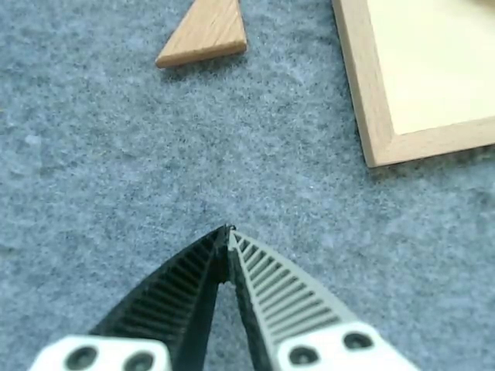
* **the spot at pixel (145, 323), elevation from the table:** 2 inches
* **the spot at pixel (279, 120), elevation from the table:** 0 inches
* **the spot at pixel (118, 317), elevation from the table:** 2 inches
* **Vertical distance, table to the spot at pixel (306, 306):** 2 inches
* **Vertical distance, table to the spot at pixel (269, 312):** 2 inches
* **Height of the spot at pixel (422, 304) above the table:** 0 inches
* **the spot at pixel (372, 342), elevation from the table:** 2 inches
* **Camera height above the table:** 5 inches
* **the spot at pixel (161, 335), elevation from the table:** 2 inches
